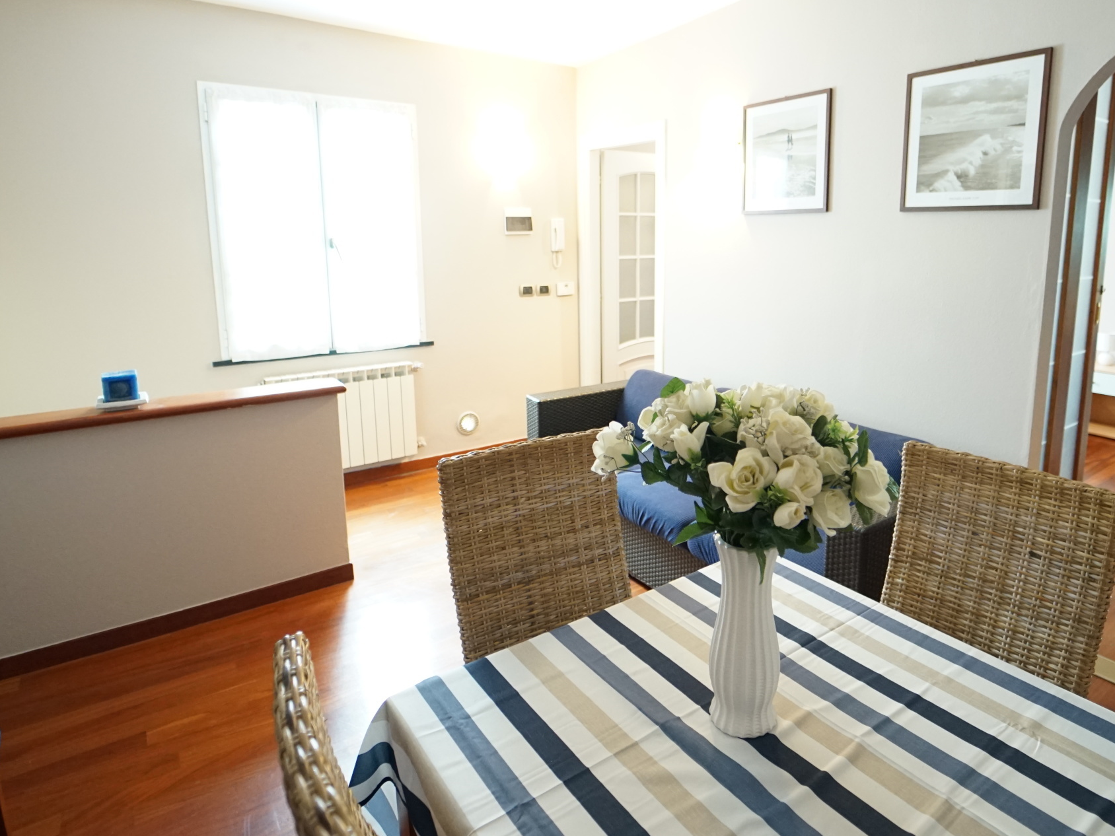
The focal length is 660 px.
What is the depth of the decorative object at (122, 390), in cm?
242.8
